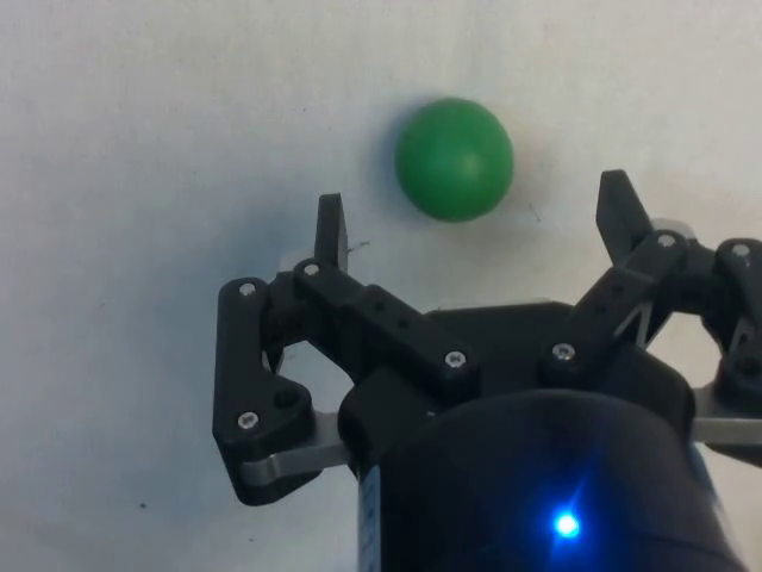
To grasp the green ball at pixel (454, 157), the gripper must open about 42 mm.
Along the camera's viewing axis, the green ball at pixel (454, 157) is 249 mm out.
